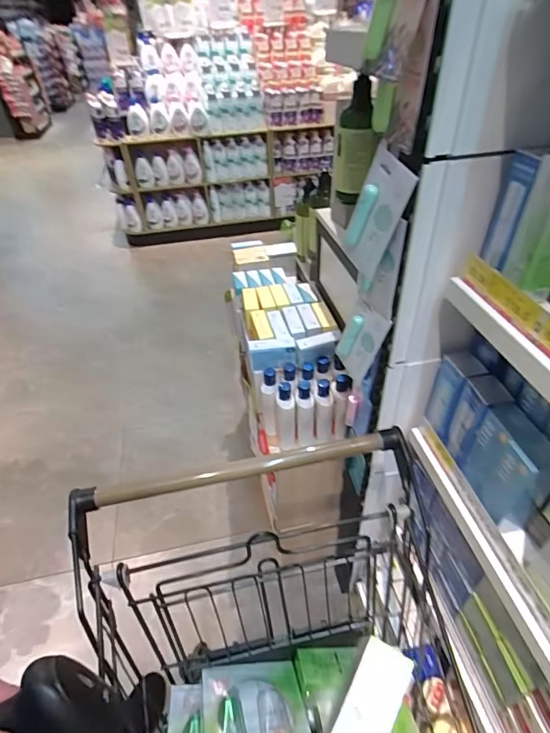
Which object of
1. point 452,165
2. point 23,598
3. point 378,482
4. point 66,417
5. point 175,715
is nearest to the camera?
point 452,165

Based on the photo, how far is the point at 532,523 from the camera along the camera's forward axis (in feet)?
1.869

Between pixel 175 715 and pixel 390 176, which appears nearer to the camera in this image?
pixel 390 176

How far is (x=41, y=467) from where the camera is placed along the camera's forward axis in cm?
170.1

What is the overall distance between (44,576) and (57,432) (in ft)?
2.297

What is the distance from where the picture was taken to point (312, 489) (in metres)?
1.033

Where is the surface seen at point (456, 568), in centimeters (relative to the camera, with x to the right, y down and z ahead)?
(31.8, 35.4, 69.7)

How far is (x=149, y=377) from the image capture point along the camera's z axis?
2182 mm

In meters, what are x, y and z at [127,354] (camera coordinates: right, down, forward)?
(-0.811, -0.058, 2.311)

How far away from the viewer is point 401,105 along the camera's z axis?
461 mm

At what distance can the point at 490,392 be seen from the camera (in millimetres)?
572

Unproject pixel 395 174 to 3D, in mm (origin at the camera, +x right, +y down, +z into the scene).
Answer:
(141, -222, 493)

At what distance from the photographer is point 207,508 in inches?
59.20

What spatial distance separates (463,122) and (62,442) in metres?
1.870

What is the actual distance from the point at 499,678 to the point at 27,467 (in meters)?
1.763

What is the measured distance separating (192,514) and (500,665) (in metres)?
1.102

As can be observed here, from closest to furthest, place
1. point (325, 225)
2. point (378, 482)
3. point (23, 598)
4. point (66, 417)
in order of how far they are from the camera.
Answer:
point (378, 482), point (325, 225), point (23, 598), point (66, 417)

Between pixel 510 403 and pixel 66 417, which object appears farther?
pixel 66 417

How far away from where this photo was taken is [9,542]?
145.6 cm

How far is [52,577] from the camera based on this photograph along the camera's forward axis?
1.356 meters

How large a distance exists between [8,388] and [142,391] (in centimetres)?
69.6

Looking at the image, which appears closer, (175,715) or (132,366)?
(175,715)

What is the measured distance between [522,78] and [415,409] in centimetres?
46.9
